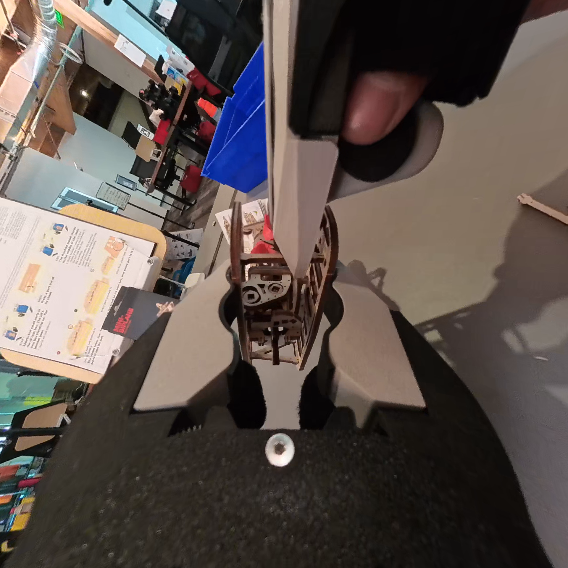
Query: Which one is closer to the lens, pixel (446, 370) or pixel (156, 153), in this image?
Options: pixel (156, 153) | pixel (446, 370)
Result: pixel (446, 370)
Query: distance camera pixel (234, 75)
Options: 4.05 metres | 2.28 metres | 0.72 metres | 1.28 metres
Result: 2.28 metres
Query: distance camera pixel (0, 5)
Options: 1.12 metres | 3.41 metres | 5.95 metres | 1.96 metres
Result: 3.41 metres
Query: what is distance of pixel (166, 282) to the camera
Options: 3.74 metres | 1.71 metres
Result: 1.71 metres
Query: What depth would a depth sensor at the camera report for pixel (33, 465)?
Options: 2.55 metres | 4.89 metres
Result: 4.89 metres
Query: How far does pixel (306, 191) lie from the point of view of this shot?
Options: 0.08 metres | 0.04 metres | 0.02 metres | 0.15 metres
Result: 0.08 metres
